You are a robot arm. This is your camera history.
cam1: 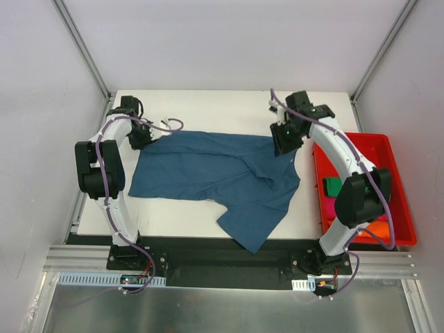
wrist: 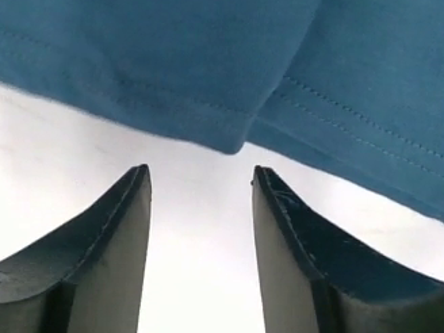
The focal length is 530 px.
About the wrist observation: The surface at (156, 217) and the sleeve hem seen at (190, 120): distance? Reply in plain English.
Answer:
Measured point to point, the surface at (156, 217) and the sleeve hem seen at (190, 120) are 8 cm apart.
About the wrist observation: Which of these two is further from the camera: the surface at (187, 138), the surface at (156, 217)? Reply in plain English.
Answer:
For the surface at (187, 138) versus the surface at (156, 217), the deeper object is the surface at (156, 217).
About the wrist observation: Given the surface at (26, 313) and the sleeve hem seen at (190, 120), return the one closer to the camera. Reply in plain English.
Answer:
Between the surface at (26, 313) and the sleeve hem seen at (190, 120), the lens is nearest to the surface at (26, 313).
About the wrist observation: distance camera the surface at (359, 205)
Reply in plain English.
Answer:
The surface at (359, 205) has a depth from the camera of 20 cm.
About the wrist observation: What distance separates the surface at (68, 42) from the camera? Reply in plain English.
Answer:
Relative to the camera, the surface at (68, 42) sits at a depth of 16 cm.
